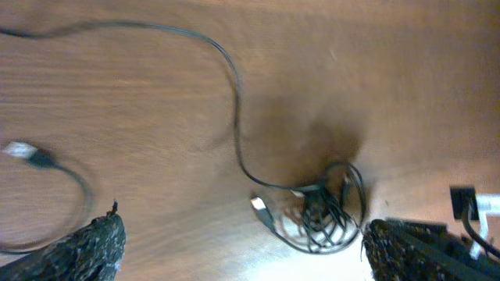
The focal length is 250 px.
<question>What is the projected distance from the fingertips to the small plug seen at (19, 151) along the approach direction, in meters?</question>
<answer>0.122</answer>
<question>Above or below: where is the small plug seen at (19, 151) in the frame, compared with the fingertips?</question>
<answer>above</answer>
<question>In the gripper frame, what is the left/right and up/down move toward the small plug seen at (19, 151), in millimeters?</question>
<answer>left by 202 and down by 33</answer>
